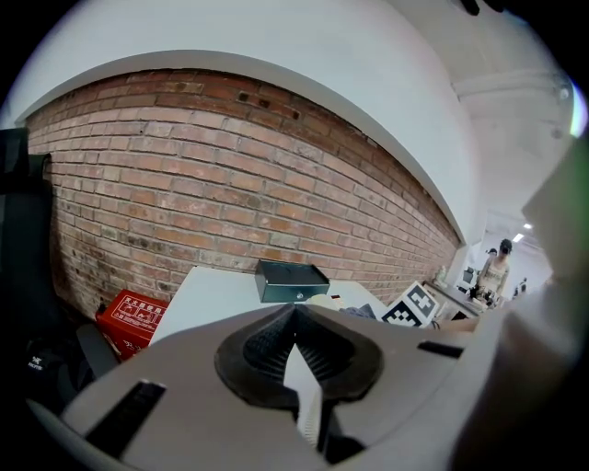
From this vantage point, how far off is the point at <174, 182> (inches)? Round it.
14 inches
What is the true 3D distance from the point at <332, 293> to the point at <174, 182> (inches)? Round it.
29 inches
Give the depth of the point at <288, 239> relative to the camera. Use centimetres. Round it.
54 centimetres
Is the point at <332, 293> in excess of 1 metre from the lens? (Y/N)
N
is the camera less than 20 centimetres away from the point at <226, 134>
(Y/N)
N
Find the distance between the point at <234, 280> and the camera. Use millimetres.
464 millimetres
